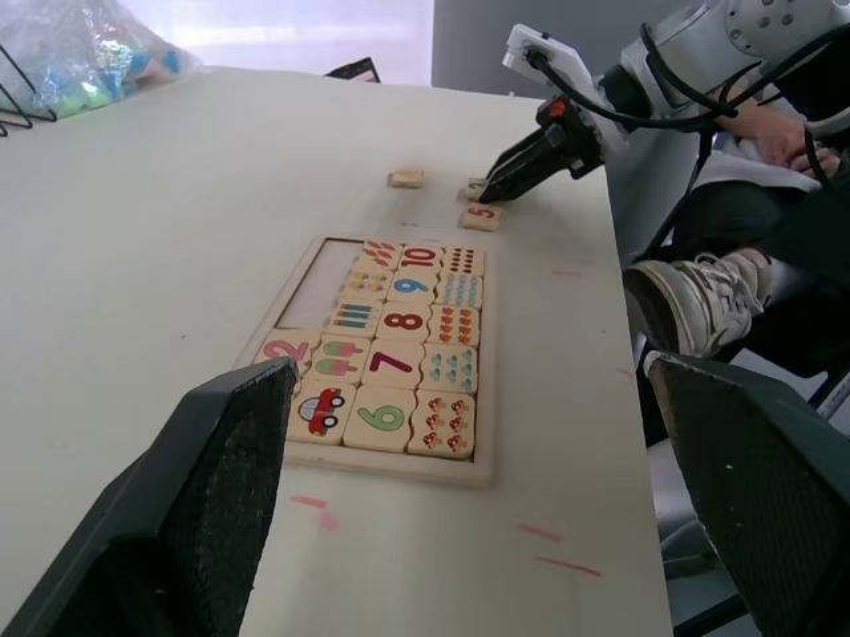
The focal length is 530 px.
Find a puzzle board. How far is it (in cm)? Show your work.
Pixel: (385, 324)
Edge pixels: (240, 356), (494, 363)
Apparent size = √((494 - 240)² + (363 - 356)²) = 254 px
Physical size ≈ 13.1 cm
Distance from the camera = focal length · physical size / apparent size = 530 · 13.1 / 254 = 27.3 cm
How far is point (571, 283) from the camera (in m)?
0.347
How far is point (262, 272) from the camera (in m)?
0.334
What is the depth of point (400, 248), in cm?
36.0
